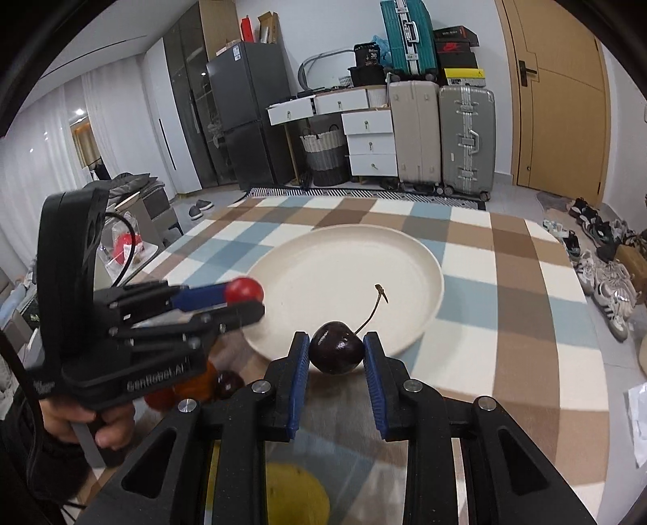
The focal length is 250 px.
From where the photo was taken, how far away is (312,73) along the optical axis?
1.691 m

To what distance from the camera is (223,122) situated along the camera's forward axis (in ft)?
6.441

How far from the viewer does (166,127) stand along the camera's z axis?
7.702ft

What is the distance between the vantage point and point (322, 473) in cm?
13.1

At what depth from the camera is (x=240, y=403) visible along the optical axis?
0.225 ft

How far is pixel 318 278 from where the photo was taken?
0.969 feet

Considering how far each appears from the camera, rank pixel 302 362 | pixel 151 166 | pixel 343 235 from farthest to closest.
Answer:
pixel 151 166 → pixel 343 235 → pixel 302 362

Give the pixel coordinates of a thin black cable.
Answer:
(133,241)

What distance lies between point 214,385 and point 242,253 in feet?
0.828

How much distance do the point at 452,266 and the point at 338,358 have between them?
216mm

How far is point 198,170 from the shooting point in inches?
105.28

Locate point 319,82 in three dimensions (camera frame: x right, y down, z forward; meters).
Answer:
(-0.146, -1.800, 1.740)

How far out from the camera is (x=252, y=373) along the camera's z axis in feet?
0.679

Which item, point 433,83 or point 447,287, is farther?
point 433,83

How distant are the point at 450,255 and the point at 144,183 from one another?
211.3 cm

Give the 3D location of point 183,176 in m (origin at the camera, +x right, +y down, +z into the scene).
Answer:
(-2.192, -1.485, 2.861)

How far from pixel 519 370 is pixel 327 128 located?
7.165ft

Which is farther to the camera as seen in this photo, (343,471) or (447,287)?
(447,287)
